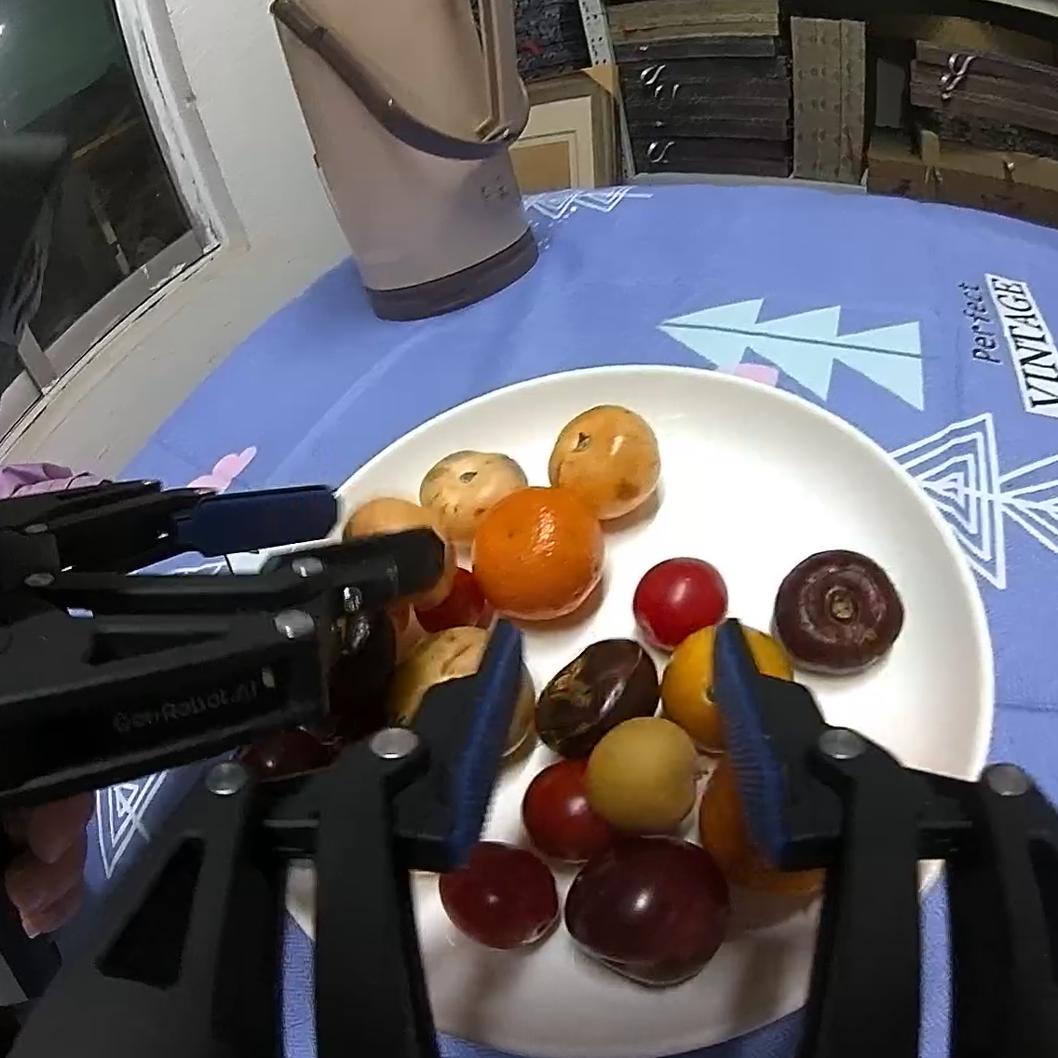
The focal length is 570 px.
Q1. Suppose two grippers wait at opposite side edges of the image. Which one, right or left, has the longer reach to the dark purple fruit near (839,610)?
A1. Left.

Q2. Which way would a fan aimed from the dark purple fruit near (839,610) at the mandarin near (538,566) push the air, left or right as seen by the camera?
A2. Left.

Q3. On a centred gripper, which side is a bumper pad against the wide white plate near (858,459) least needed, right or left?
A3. Left.

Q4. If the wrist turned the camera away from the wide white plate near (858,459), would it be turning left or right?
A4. Left.

